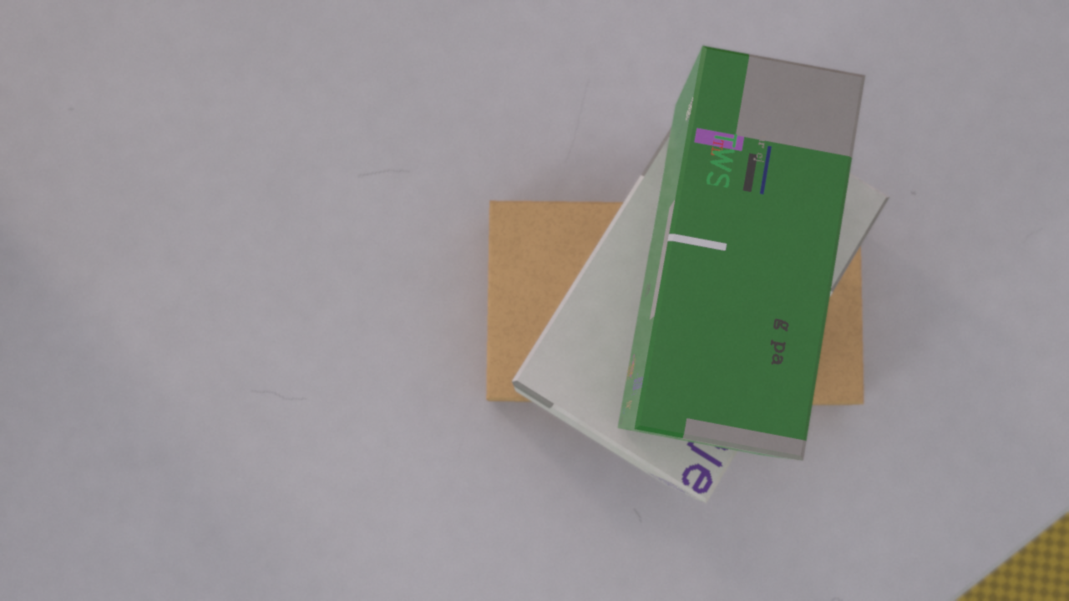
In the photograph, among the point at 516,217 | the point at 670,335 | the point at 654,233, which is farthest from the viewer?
the point at 516,217

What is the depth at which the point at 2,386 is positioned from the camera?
12.95 inches

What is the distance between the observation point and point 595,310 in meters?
0.238

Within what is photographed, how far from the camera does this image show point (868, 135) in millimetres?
338

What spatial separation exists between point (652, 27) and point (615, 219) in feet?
0.395

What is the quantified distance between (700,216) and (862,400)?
0.432 feet

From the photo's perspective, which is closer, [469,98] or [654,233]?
[654,233]

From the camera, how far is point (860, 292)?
0.313 meters

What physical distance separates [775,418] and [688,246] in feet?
0.109

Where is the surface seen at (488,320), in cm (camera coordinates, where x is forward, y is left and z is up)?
(31.2, 1.2, -0.5)

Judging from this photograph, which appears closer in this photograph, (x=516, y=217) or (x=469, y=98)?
(x=516, y=217)

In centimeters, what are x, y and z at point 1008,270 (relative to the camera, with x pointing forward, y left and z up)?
(33.4, -13.8, 0.9)

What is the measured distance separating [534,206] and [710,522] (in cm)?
10.3

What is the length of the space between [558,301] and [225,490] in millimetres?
110

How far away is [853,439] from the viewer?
1.077 ft

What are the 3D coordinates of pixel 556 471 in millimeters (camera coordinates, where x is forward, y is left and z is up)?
(327, -6, -49)

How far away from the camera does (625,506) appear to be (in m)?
0.326

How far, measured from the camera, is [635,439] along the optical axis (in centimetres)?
23.5

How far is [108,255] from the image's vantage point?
1.093 feet

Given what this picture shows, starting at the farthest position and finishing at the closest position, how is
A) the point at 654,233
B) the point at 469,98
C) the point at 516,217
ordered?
1. the point at 469,98
2. the point at 516,217
3. the point at 654,233

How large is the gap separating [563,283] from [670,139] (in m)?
0.082

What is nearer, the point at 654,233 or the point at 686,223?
the point at 686,223

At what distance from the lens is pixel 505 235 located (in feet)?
1.029
